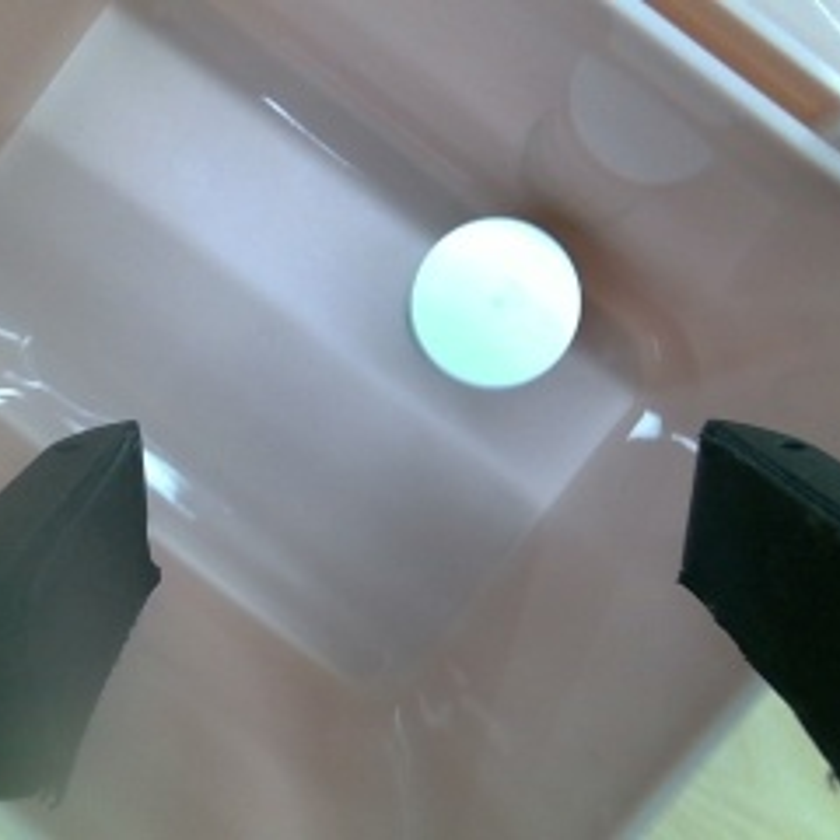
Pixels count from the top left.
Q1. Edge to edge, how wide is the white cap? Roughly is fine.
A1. 39 millimeters

